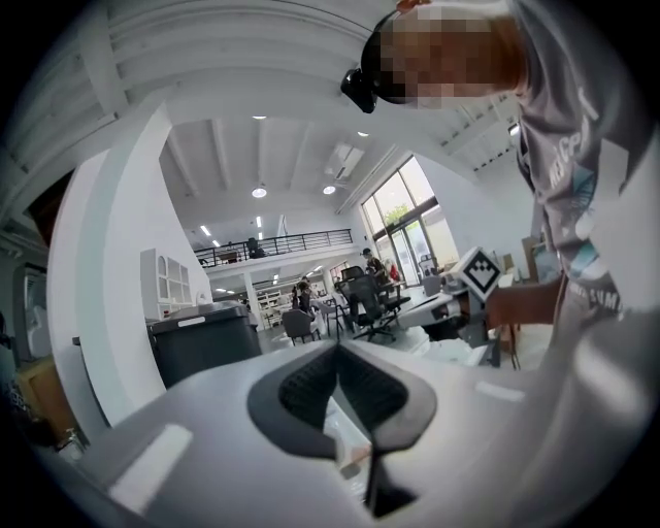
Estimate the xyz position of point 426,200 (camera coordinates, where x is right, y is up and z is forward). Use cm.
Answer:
(287.7, 203.2, 421.3)

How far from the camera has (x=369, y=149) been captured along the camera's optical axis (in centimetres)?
452.0

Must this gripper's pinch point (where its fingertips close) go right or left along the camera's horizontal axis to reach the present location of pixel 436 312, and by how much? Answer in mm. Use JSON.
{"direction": "right", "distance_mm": 160}

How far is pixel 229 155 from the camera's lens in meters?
3.73

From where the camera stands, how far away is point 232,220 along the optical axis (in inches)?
210.06

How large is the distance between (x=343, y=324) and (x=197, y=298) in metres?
2.91

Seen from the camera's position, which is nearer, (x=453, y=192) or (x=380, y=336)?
(x=380, y=336)

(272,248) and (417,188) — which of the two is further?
(272,248)

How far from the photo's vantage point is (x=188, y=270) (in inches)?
80.81

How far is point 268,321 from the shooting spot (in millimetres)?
5033

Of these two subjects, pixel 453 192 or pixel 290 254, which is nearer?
pixel 453 192

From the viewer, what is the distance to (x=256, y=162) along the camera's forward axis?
14.385 ft

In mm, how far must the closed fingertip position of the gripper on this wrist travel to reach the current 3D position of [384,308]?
2282

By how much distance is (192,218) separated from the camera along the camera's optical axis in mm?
4550

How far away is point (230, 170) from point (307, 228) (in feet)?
12.06

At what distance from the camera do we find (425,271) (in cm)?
386.1

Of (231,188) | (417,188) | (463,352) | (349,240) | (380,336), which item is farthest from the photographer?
(349,240)

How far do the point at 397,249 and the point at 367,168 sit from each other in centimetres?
314.6

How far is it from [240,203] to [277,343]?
5.25m

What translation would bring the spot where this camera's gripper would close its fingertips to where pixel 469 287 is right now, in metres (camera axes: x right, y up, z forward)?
(0.201, 0.021, 0.083)

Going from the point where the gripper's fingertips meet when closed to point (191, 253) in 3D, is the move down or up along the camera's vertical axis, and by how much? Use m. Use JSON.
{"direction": "up", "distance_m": 0.307}

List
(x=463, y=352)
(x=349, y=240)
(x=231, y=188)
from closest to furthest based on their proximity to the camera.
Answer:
(x=463, y=352)
(x=231, y=188)
(x=349, y=240)

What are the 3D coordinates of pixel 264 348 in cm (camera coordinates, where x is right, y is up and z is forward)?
(-151.5, -180.7, 303.1)

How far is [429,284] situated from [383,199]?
15.975 feet

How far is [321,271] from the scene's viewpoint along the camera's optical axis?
695.1cm

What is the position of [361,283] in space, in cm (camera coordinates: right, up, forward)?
(37.4, -23.1, 206.0)

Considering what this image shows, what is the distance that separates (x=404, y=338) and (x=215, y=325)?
2.21m
